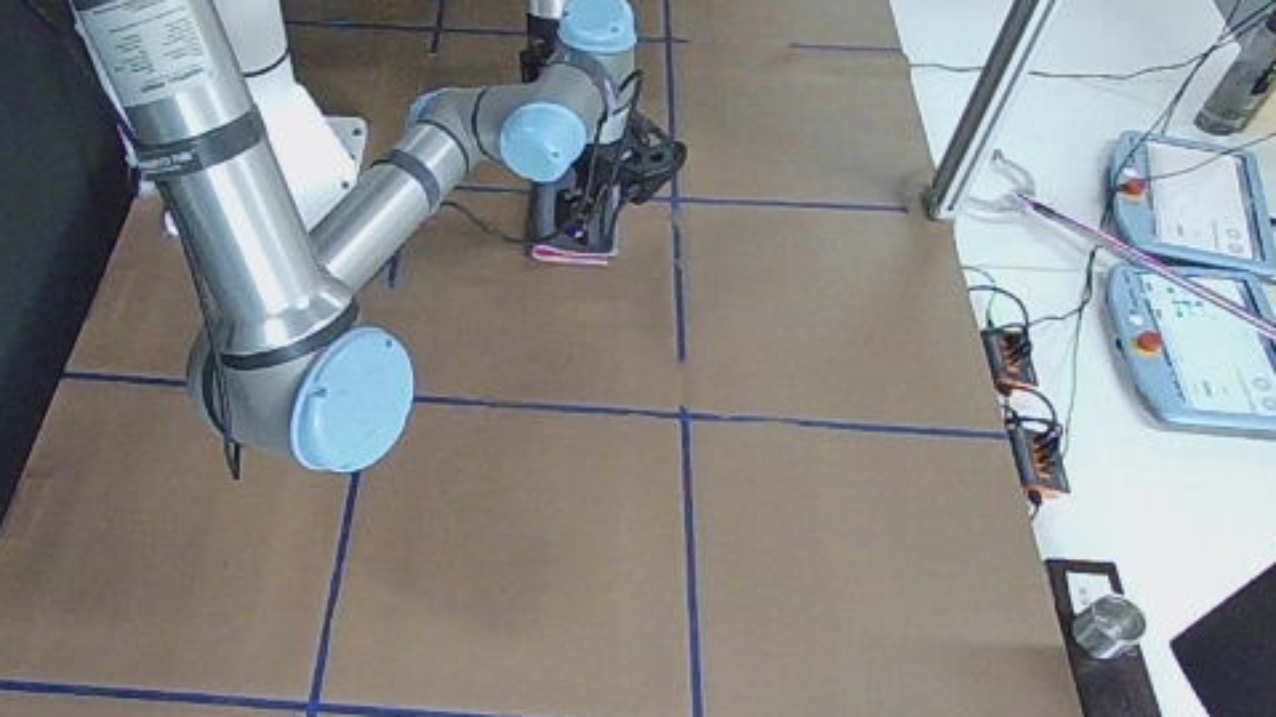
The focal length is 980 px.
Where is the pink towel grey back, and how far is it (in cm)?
(550, 251), 139.1 cm
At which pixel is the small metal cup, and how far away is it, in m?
(1106, 627), 1.080 m
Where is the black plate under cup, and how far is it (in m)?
(1120, 699), 1.064 m
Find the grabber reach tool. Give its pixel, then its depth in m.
(1016, 185), 1.626 m
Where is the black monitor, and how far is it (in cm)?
(1274, 657), 87.8 cm
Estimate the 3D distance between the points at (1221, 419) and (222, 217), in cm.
133.5
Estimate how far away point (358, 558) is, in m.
1.120
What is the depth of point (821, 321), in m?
1.327
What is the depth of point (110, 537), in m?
1.136
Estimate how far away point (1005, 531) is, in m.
1.141
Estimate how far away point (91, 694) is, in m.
1.031
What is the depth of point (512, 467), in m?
1.189
